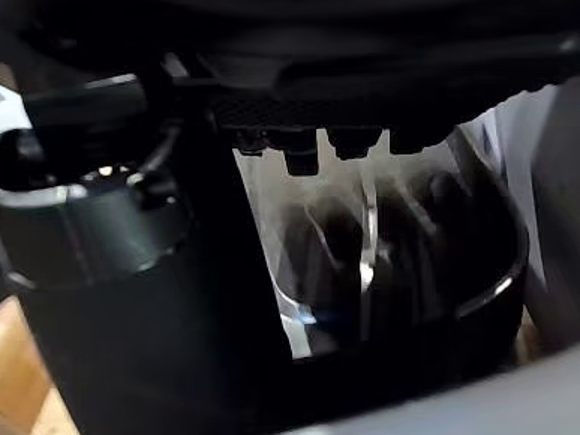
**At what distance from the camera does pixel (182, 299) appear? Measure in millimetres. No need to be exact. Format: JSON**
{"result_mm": 66}

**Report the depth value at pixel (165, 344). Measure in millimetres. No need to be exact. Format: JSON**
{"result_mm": 67}

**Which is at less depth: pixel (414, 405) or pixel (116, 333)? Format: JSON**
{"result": "pixel (414, 405)"}

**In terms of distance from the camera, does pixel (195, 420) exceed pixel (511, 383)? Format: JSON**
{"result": true}

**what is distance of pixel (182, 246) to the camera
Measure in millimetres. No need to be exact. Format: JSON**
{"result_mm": 64}

